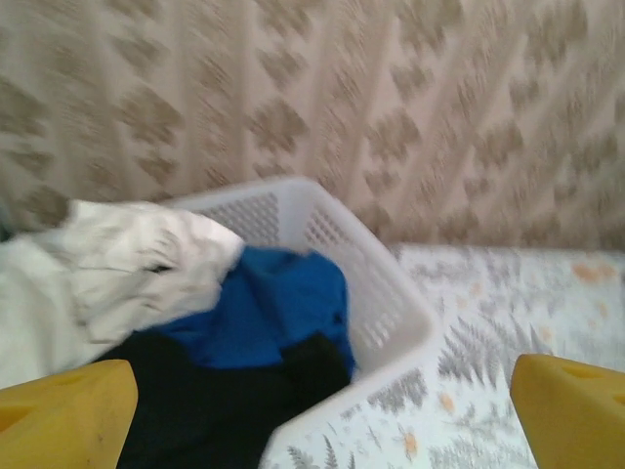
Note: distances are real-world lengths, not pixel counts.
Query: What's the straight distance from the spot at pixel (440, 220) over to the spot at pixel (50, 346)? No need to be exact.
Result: 487 millimeters
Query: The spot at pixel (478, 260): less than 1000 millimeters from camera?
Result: Yes
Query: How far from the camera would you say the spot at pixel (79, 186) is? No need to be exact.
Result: 470 millimeters
